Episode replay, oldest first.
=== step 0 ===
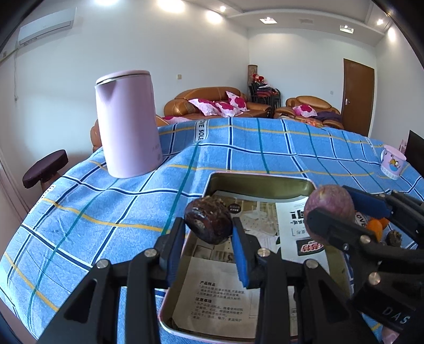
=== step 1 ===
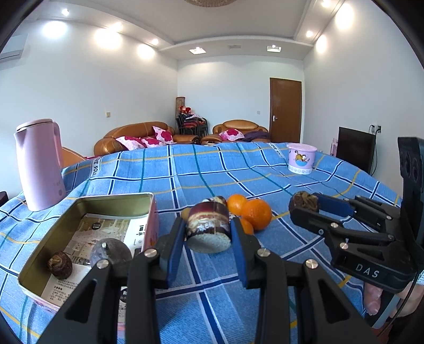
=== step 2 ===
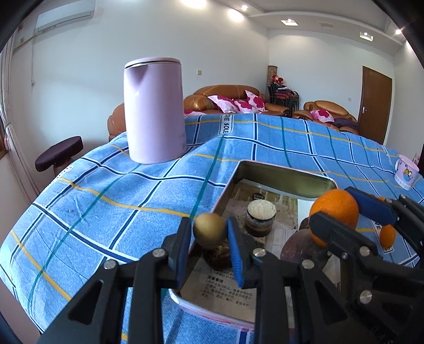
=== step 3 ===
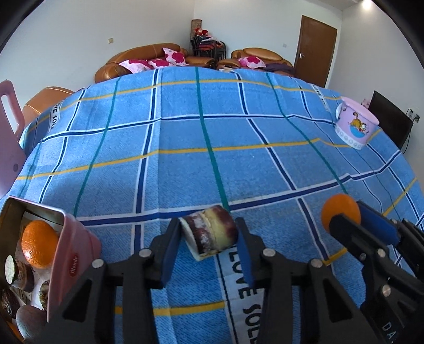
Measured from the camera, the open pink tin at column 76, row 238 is 7.4 centimeters away.
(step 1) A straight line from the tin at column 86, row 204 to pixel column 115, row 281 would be 24.3 centimeters long.
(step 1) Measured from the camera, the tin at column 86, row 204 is 22.4 centimeters away.
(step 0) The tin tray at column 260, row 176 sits 22.2 centimeters from the camera.
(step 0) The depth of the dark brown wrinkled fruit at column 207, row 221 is 10.1 centimeters.
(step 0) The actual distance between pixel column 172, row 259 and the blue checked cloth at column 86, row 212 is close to 22.7 centimeters.
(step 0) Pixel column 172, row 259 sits 7.5 centimeters from the camera.
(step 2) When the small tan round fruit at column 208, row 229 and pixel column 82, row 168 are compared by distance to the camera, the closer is the small tan round fruit at column 208, row 229.
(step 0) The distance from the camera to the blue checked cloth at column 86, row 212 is 20.4 centimeters.
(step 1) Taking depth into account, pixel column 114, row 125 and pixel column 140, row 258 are 302.9 centimeters apart.
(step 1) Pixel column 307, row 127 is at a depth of 360.7 centimeters.
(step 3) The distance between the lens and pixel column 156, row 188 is 14.8 centimeters.
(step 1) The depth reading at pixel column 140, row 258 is 6.8 centimeters.
